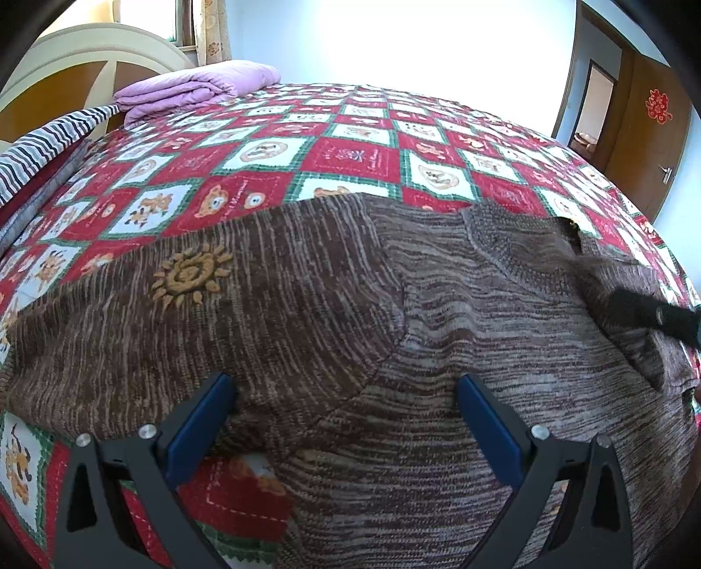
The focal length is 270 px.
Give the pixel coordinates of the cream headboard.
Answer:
[88,57]

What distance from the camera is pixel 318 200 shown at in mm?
173

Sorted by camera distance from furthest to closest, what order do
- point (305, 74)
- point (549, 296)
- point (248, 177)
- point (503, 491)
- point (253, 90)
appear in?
point (305, 74), point (253, 90), point (248, 177), point (549, 296), point (503, 491)

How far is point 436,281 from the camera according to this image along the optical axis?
135 millimetres

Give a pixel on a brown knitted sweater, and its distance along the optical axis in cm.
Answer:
[351,315], 11.7 cm

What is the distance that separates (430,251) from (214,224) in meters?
0.140

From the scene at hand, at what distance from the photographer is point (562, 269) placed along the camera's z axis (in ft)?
0.491

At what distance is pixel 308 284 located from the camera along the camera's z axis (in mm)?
126

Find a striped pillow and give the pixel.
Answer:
(48, 149)

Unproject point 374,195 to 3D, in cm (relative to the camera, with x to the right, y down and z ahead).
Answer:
(2.4, -7.4, 18.4)

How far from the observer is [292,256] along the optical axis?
0.139 m

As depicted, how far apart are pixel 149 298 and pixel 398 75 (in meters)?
1.683

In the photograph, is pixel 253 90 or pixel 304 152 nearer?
pixel 304 152

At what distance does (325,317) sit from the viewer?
11.7 cm

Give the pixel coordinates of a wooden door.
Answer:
(644, 131)

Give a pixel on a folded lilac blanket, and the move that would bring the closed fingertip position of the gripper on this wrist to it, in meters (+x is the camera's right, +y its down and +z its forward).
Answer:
(197, 90), offset (-0.396, -0.604, 0.352)

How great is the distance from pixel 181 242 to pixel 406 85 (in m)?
1.638

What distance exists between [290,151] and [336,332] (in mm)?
212

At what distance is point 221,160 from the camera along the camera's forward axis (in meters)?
0.231

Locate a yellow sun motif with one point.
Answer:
(191, 278)

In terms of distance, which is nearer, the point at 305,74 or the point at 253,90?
the point at 253,90

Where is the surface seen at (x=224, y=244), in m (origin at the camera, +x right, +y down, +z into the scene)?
(-0.071, -0.032, 0.148)

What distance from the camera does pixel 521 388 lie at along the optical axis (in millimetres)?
101
